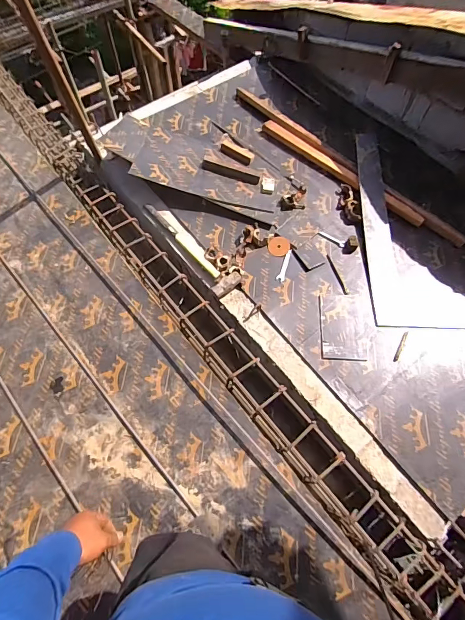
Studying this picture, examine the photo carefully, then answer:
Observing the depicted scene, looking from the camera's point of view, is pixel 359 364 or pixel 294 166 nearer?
pixel 359 364

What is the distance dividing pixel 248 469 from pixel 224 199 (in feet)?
4.154

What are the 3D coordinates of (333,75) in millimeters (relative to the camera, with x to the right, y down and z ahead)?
(599, -1394, 2169)

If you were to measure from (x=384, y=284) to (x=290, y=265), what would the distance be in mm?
496

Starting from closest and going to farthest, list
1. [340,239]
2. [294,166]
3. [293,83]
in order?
[340,239], [294,166], [293,83]

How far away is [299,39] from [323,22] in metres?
0.155

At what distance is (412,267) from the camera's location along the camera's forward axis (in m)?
1.764

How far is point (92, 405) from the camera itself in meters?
1.426

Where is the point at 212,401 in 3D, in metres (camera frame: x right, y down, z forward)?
(-0.081, 0.358, 1.438)

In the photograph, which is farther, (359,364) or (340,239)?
(340,239)

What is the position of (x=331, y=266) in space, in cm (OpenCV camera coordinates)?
(46.9, -20.8, 175.4)

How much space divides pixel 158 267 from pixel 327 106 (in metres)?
1.414

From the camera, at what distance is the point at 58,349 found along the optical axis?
1.521 metres

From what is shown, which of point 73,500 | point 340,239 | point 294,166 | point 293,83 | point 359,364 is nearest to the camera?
point 73,500

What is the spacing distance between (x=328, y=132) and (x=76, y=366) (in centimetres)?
187.2

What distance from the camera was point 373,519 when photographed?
135.8 centimetres

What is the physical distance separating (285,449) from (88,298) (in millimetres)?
1060

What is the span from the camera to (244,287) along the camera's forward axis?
1.683 m

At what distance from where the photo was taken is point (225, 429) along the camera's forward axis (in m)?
1.391

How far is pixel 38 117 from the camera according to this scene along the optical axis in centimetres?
231.2

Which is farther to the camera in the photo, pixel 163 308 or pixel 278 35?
pixel 278 35

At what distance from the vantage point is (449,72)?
5.916ft

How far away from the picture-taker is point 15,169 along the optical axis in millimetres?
1952
